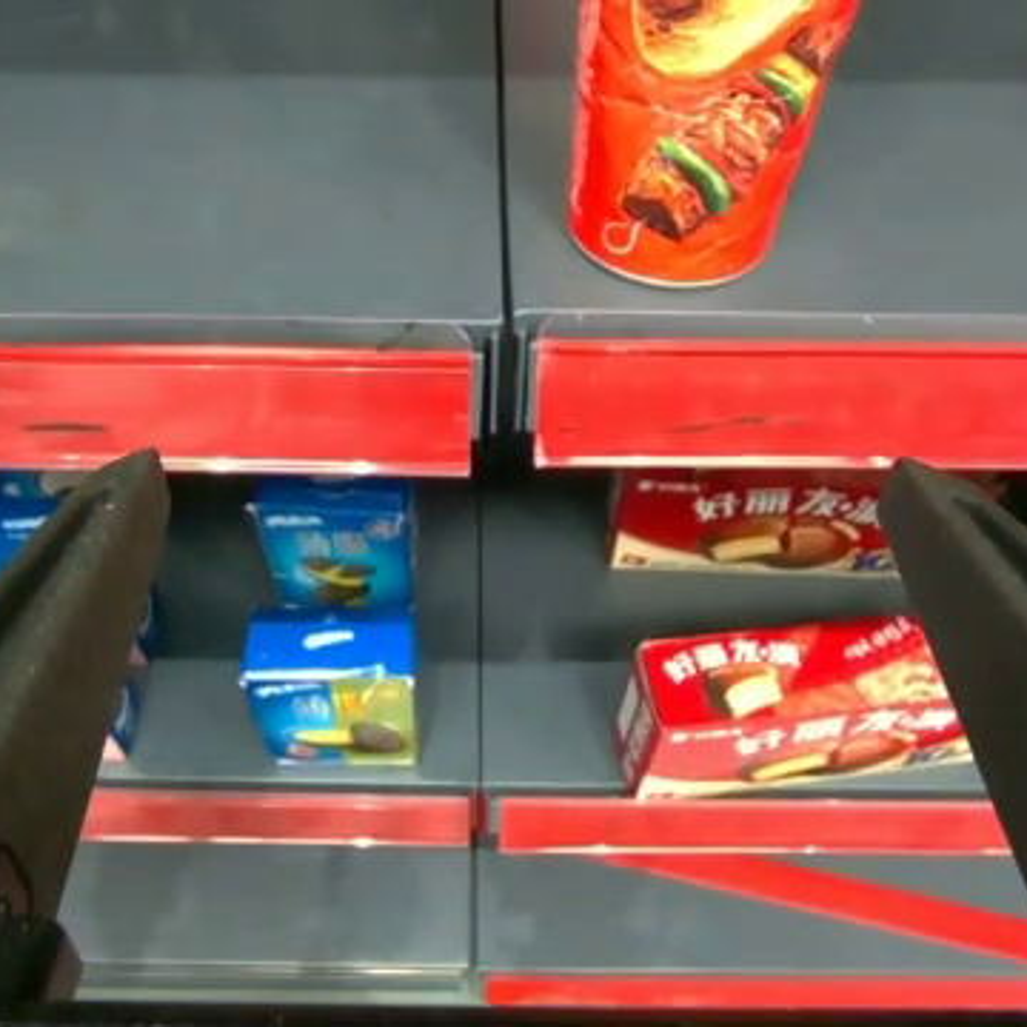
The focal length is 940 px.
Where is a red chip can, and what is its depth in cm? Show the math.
Position in the image: (700, 129)
Opposite edges: (575, 136), (806, 145)
Span in the image = √((806 − 575)² + (145 − 136)²) = 231 px
Physical span ≈ 6.3 cm
Distance = focal length × physical span ÷ span in the image = 940 × 6.3 ÷ 231 = 25.6 cm
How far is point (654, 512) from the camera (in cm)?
62.6
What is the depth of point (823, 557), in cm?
65.0
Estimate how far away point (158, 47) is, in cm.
36.4
